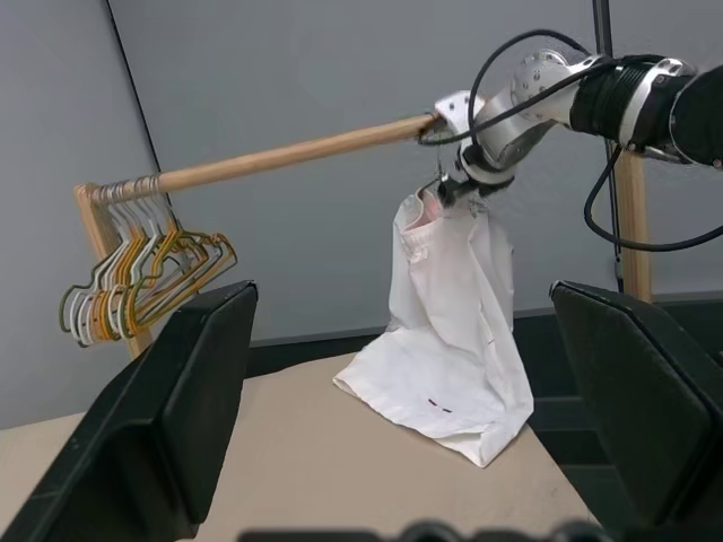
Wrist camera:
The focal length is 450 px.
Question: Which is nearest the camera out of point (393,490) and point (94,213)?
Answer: point (393,490)

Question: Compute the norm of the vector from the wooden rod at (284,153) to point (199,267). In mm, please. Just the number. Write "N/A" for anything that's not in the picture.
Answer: 225

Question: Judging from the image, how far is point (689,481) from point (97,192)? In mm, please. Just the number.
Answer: 702

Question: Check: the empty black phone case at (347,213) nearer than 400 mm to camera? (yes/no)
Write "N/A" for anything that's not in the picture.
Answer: N/A

